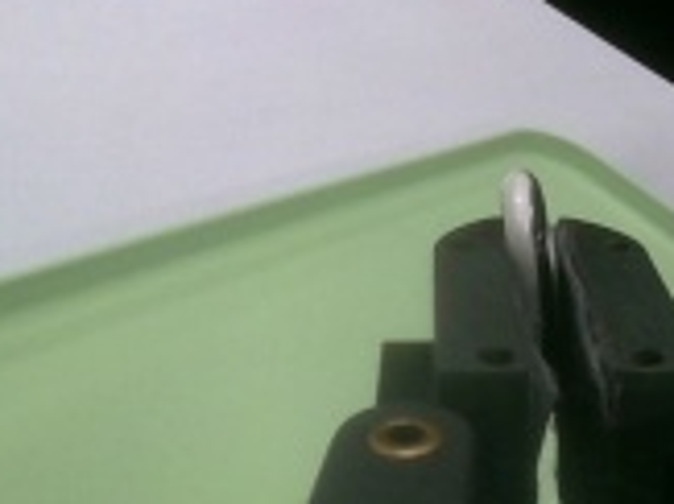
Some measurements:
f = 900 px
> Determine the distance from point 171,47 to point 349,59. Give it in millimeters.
93 mm
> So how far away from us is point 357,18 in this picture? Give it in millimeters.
491 mm
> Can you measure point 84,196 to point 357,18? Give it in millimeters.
240 mm
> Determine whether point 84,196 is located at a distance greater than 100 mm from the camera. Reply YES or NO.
YES
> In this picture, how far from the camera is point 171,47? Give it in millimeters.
395 mm
